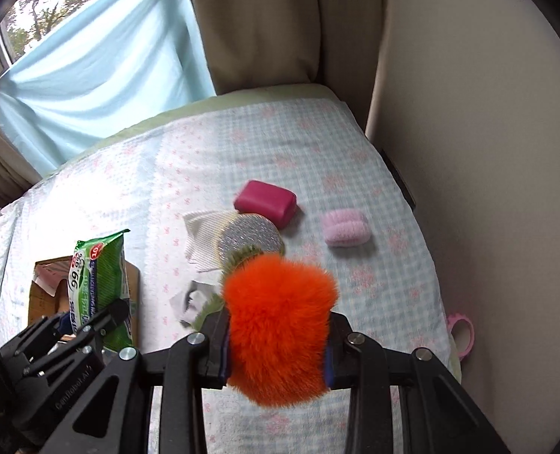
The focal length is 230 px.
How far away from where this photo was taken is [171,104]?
867mm

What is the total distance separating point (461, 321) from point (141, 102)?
1365 millimetres

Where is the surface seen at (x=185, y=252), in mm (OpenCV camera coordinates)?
(-176, 47, 405)

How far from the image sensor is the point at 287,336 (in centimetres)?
8.1

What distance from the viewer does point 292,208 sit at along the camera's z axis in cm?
40.4

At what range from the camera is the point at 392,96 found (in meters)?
0.575

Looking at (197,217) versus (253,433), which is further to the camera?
(197,217)

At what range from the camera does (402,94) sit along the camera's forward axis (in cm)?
51.9

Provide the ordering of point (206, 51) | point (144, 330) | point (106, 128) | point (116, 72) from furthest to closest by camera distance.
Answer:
1. point (106, 128)
2. point (116, 72)
3. point (206, 51)
4. point (144, 330)

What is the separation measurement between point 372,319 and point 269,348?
0.297m

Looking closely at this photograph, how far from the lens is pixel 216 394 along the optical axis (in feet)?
0.914

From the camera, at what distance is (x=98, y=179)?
54.8cm

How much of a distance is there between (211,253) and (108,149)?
0.618 metres

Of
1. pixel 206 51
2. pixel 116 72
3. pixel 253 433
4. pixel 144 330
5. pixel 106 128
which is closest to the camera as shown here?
pixel 253 433

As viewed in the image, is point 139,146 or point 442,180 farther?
point 139,146

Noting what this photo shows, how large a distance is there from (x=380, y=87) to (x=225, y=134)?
53.2 centimetres

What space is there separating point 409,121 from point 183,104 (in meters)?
0.917

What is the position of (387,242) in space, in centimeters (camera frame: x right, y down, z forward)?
(19.0, 2.6, 37.6)

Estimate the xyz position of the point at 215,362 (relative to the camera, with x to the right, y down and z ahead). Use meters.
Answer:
(-0.022, 0.047, 0.067)

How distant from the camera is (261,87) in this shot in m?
0.696

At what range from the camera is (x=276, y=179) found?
466 mm

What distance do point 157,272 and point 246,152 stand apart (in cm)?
32.6

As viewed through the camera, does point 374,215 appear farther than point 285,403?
Yes
